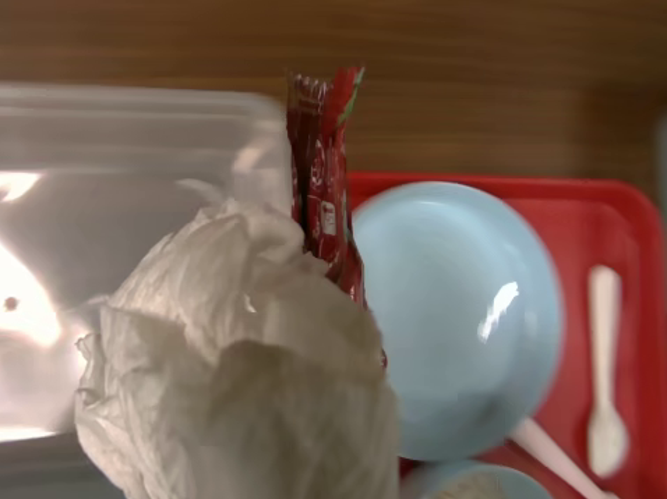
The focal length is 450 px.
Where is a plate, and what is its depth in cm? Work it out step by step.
Location: (463, 290)
Opposite edges: (439, 183), (496, 443)
Apparent span = sqrt((496 - 439)**2 + (443 - 183)**2) = 266 px
Real span ~ 17.8 cm
Depth = focal length * real span / apparent span = 450 * 17.8 / 266 = 30.1 cm
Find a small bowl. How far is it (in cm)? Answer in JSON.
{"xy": [429, 480], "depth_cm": 27.9}
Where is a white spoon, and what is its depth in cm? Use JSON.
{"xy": [609, 436], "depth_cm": 33.5}
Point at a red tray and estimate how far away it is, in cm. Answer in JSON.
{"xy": [593, 220], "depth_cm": 34.8}
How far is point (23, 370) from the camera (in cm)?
26.2
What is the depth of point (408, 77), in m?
0.326
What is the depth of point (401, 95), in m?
0.324
